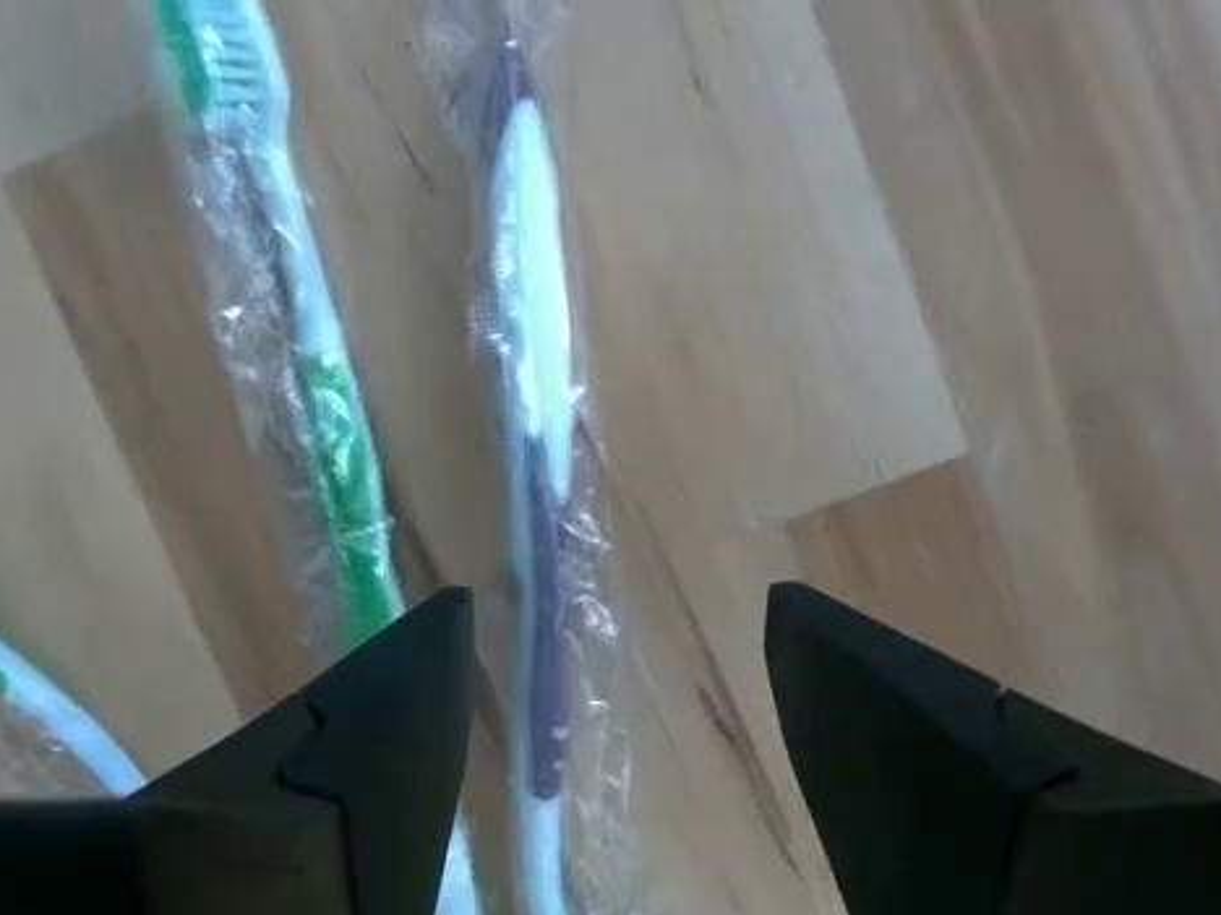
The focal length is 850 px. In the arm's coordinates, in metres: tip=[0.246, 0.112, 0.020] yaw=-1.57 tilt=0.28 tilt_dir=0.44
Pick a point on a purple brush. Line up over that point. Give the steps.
Purple brush: pixel (528, 337)
Spot straight below the gripper: (641, 562)
Gap right in the image ~ -0.018 m
Gap up in the image ~ 0.036 m
Image right, in the arm's axes = (cos(yaw), sin(yaw)) = (cos(-1.57), sin(-1.57)) = (0.001, -1.000)
Image up, in the arm's axes = (-sin(yaw), cos(yaw)) = (1.000, 0.001)
Move = gap right * image right + gap up * image up = -0.018 * (0.001, -1.000) + 0.036 * (1.000, 0.001) = (0.036, 0.018) m
Target = tip + move = (0.246, 0.112) + (0.036, 0.018) = (0.282, 0.130) m
Length of the move = sqrt(0.036**2 + 0.018**2) = 0.040 m
Lined up to begin with (within 0.02 m)? 0.040 >= 0.02, so no
